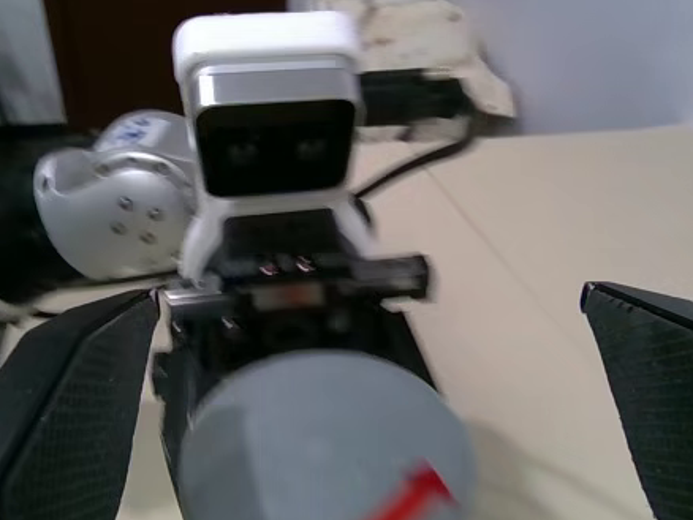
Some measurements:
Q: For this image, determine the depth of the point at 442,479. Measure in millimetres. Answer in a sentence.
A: The depth is 96 mm.
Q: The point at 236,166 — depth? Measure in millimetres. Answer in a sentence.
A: It's about 158 mm away.
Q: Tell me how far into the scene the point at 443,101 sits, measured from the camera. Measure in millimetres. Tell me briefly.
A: Depth: 185 mm.
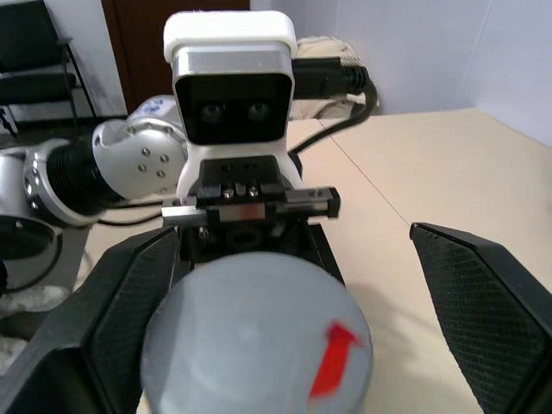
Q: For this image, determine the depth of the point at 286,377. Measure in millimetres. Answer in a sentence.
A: The depth is 63 mm.
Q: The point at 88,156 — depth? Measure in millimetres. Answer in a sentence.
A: It's about 218 mm away.
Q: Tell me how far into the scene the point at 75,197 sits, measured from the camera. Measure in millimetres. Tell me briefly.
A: Depth: 228 mm.
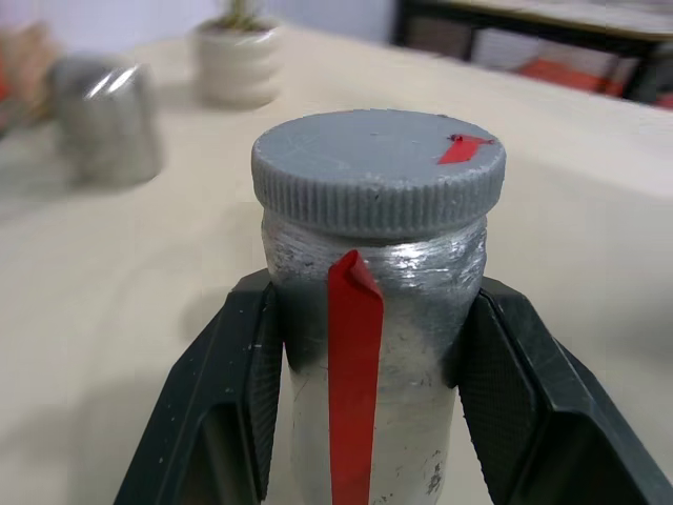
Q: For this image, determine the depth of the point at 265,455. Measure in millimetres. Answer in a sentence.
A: The depth is 68 mm.
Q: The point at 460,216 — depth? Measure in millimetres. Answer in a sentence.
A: It's about 65 mm away.
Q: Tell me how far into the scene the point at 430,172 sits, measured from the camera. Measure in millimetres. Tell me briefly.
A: Depth: 64 mm.
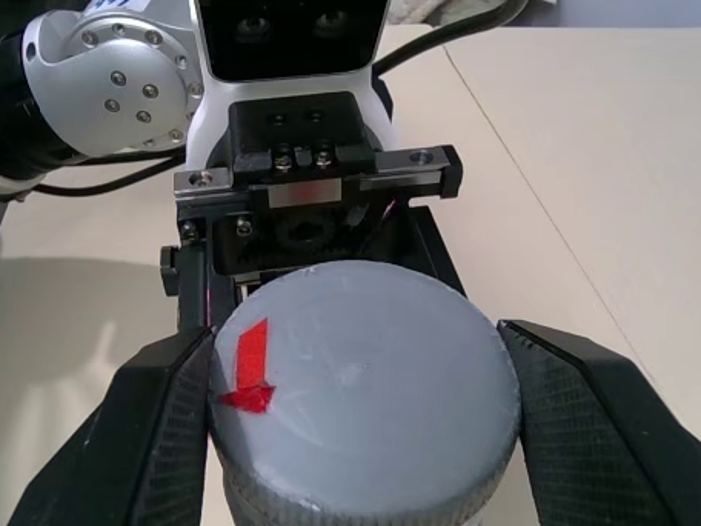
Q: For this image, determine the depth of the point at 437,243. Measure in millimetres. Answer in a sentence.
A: The depth is 163 mm.
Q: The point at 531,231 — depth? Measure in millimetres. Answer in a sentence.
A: It's about 443 mm away.
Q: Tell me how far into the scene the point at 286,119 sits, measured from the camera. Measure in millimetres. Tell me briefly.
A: Depth: 149 mm.
